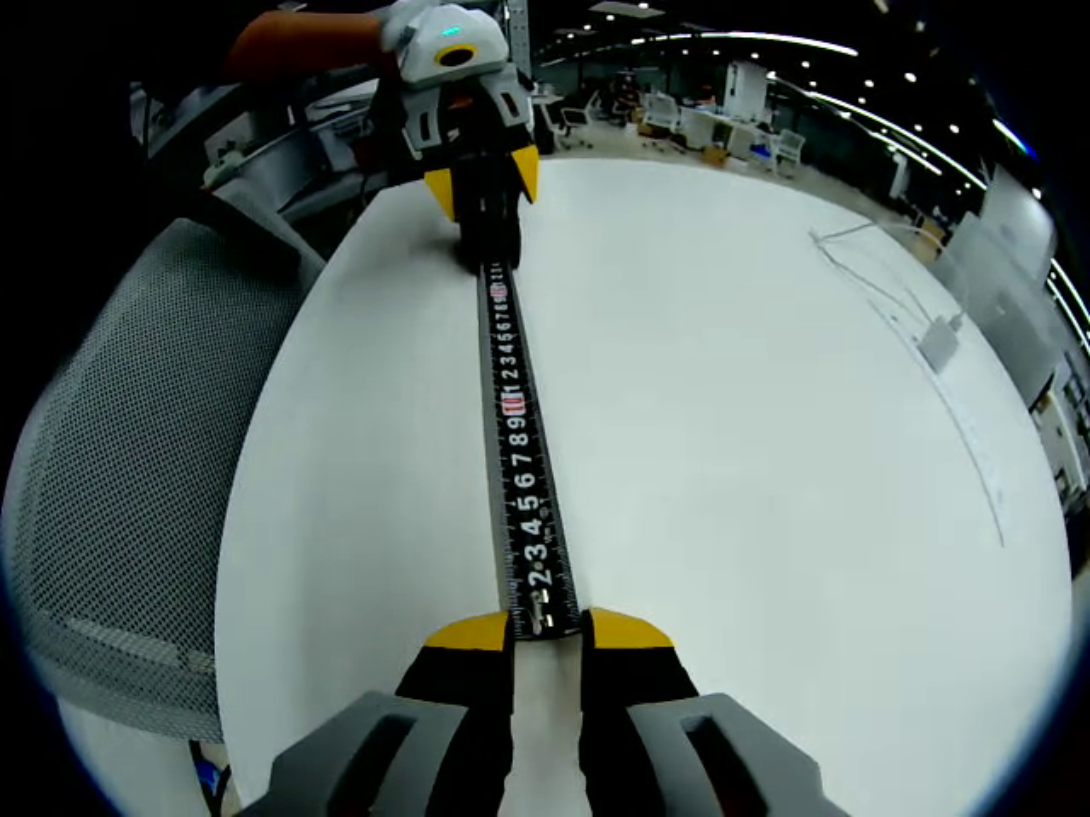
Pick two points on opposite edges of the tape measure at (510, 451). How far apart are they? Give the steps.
True size ≈ 2.5 cm
Edge pixels: (489, 456), (546, 445)
Size in the image = √((546 − 489)² + (456 − 445)²) = 58 px
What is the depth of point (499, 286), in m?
0.219
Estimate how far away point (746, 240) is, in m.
0.272
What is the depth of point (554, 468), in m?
0.155
